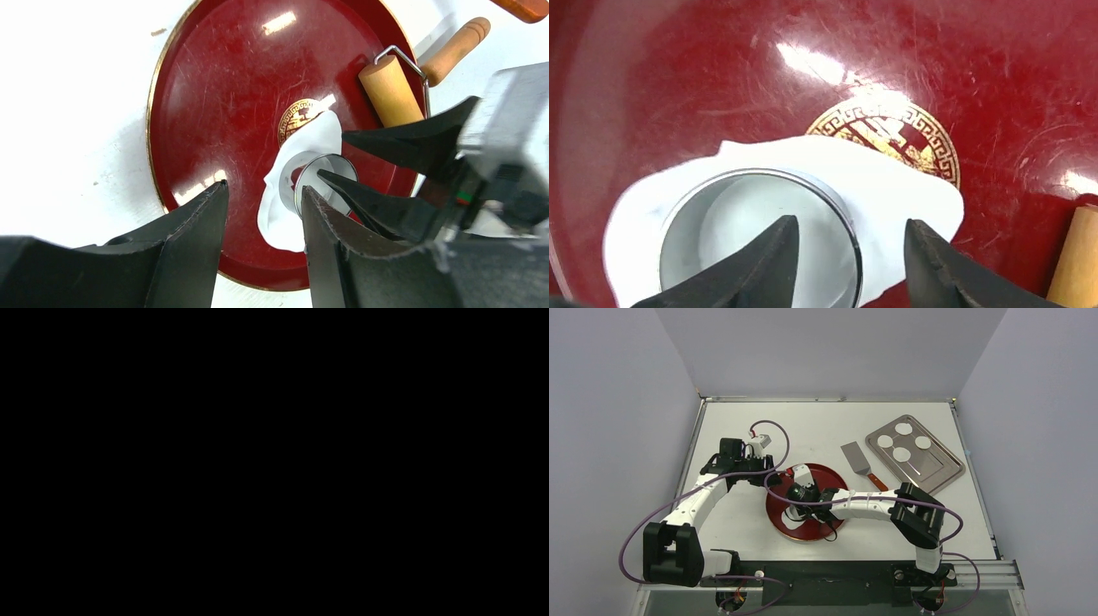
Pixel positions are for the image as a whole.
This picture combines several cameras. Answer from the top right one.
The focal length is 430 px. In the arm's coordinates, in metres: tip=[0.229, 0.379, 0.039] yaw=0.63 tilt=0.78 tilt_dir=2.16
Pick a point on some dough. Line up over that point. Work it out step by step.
Dough: at (887, 183)
Where the gripper would land: (848, 211)
Gap right in the picture ≈ 0.017 m
Gap up in the picture ≈ 0.010 m
Picture right, in the arm's axes = (cos(yaw), sin(yaw)) = (cos(0.63), sin(0.63)) = (0.808, 0.589)
Picture up, in the arm's axes = (-sin(yaw), cos(yaw)) = (-0.589, 0.808)
Move = gap right × picture right + gap up × picture up = 0.017 × (0.808, 0.589) + 0.010 × (-0.589, 0.808) = (0.008, 0.018) m
Target = tip + move = (0.229, 0.379) + (0.008, 0.018) = (0.237, 0.397) m
Distance to move = √(0.008² + 0.018²) = 0.01970 m
Already lined up (within 0.02 m)? 0.01970 < 0.02, so yes
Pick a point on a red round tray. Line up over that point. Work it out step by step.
Red round tray: at (1038, 54)
Where the gripper would land: (848, 211)
Gap right in the picture ≈ 0.081 m
Gap up in the picture ≈ 0.065 m
Picture right, in the arm's axes = (cos(yaw), sin(yaw)) = (cos(0.63), sin(0.63)) = (0.808, 0.589)
Picture up, in the arm's axes = (-sin(yaw), cos(yaw)) = (-0.589, 0.808)
Move = gap right × picture right + gap up × picture up = 0.081 × (0.808, 0.589) + 0.065 × (-0.589, 0.808) = (0.027, 0.100) m
Target = tip + move = (0.229, 0.379) + (0.027, 0.100) = (0.256, 0.479) m
Distance to move = √(0.027² + 0.100²) = 0.104 m
Already lined up (within 0.02 m)? 0.104 ≥ 0.02, so no
